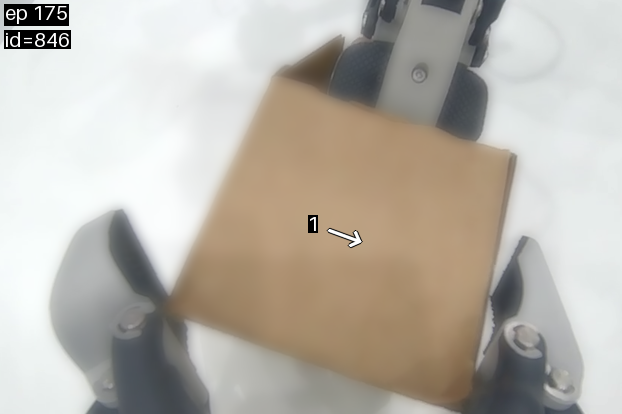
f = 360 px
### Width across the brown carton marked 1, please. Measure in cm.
Looks like 8.1 centimetres.

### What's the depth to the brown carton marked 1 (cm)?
It's roughly 9.9 centimetres from the lens.

